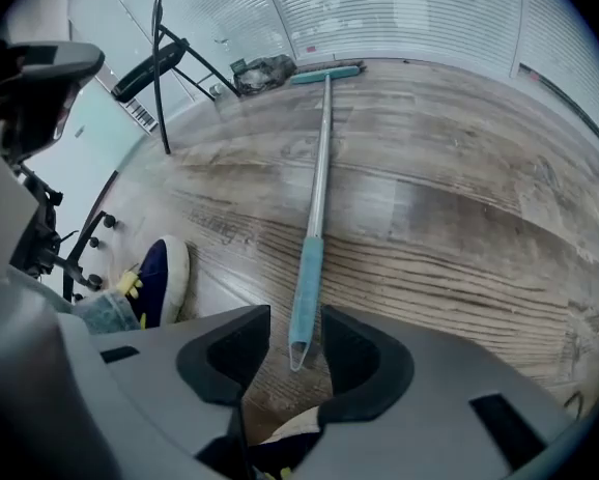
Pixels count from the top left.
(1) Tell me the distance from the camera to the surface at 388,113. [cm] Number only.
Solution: 21.8
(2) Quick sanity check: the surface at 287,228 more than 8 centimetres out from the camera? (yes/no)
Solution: yes
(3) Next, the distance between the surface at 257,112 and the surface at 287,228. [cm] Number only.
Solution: 43.1
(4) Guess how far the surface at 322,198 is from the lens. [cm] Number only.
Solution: 17.4
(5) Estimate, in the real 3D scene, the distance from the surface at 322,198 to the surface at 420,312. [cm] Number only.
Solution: 14.9
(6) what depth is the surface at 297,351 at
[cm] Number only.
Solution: 13.1
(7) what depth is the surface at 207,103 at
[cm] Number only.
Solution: 80.5
